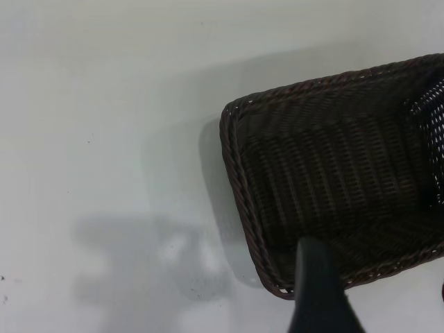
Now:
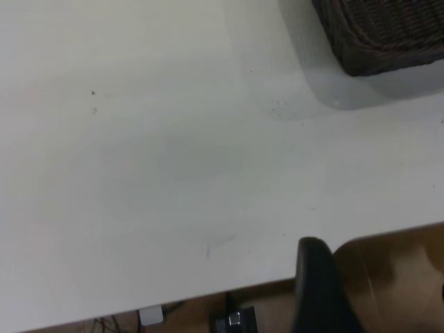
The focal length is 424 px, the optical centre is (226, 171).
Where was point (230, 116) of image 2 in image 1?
[148, 299]
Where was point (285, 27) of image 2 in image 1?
[206, 195]
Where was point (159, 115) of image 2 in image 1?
[74, 301]
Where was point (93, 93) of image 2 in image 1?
[0, 278]
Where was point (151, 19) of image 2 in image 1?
[64, 185]
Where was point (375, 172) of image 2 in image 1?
out of view
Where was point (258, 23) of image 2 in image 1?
[179, 190]
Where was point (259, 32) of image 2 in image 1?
[180, 200]
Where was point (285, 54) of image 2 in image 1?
[205, 226]
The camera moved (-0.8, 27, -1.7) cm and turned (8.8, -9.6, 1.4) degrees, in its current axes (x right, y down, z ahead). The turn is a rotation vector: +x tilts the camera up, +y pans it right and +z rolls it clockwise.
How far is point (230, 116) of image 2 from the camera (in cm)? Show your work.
Same point in image 1: (148, 299)
Lens distortion: small
Without the rotation = (148, 299) rotated by (-8.8, 9.6, -1.4) degrees = (222, 373)
Disparity in y = 373 - 116 = 257 px
Pixels from centre = 373 - 171 = 202 px
Depth = (focal length · move down - pixels from centre · move ahead) / disparity = (424 · 27 - 202 · (-1.7)) / 257 = (11448 - (-343.4)) / 257 = 11791.4 / 257 = 45.9 cm
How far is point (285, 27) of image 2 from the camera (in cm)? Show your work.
Same point in image 1: (206, 195)
Lens distortion: small
Without the rotation = (206, 195) rotated by (-8.8, 9.6, -1.4) degrees = (279, 262)
Disparity in y = 262 - 27 = 235 px
Pixels from centre = 262 - 171 = 91 px
Depth = (focal length · move down - pixels from centre · move ahead) / disparity = (424 · 27 - 91 · (-1.7)) / 235 = (11448 - (-154.7)) / 235 = 11602.7 / 235 = 49.4 cm
